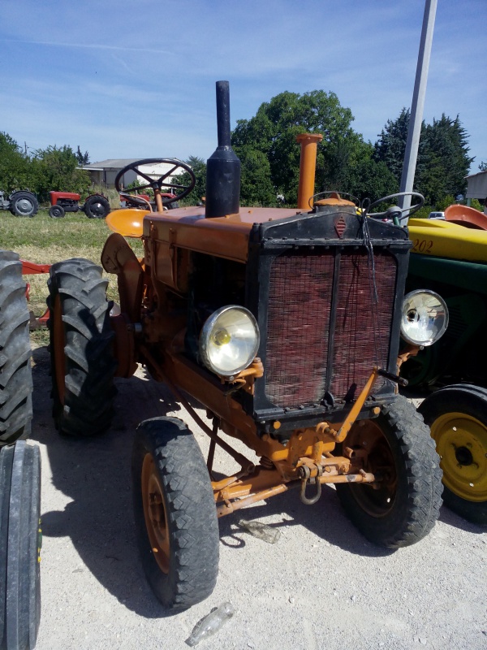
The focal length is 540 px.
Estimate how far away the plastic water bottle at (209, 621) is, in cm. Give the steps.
Opposite edges: (186, 644), (232, 605)
True span ≈ 25.7 cm
Apparent span = √((232 - 186)² + (644 - 605)²) = 60 px
Depth = focal length × true span / apparent span = 540 × 25.7 / 60 = 231.3 cm
